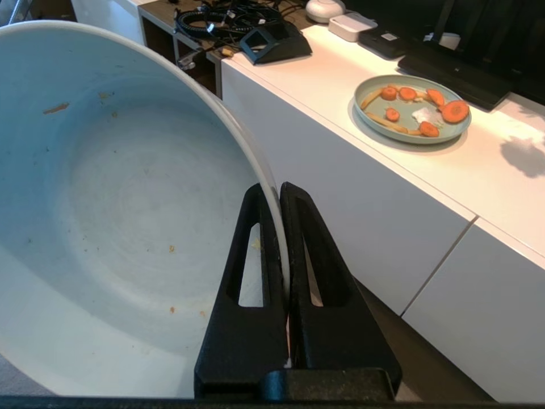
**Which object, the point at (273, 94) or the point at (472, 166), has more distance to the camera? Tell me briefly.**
It would be the point at (273, 94).

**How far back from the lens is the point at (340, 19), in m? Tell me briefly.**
It's about 0.891 m away.

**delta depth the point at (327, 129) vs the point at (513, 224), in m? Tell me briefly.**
I'd say 0.123 m.

